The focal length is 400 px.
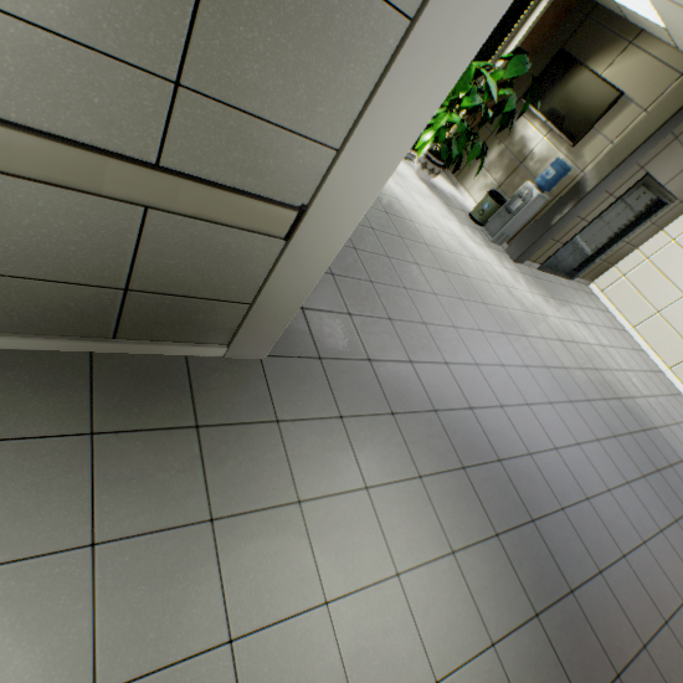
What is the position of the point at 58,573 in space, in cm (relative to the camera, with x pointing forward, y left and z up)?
(151, 110, -90)

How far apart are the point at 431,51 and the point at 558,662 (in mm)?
3365

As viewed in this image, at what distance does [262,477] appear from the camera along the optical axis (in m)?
2.19

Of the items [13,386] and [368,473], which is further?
[368,473]

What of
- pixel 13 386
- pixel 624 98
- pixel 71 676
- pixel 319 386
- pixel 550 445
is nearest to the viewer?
pixel 71 676

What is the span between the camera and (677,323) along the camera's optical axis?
7821mm

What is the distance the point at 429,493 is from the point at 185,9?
9.19ft

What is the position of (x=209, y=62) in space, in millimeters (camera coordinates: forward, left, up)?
(1247, 420, 880)

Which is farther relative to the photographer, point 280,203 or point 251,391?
point 251,391

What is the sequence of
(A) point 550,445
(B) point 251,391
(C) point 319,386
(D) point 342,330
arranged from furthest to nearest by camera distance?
(A) point 550,445 → (D) point 342,330 → (C) point 319,386 → (B) point 251,391

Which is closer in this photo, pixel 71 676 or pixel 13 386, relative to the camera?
pixel 71 676

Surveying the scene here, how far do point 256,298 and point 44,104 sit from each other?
1197mm

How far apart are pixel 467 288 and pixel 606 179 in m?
3.01

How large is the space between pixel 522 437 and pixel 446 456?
1167 mm

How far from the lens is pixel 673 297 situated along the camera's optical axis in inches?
311

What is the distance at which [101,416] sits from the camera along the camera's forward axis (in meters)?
1.93

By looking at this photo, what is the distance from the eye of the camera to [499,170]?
7527 mm

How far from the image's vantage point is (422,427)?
316 cm

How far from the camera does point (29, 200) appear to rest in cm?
139

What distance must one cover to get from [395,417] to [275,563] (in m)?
1.43

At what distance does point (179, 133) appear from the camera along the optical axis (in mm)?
1386

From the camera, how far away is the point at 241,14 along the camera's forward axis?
3.87 feet

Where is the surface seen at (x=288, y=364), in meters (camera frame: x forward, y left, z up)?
(2.81, 0.38, -0.16)
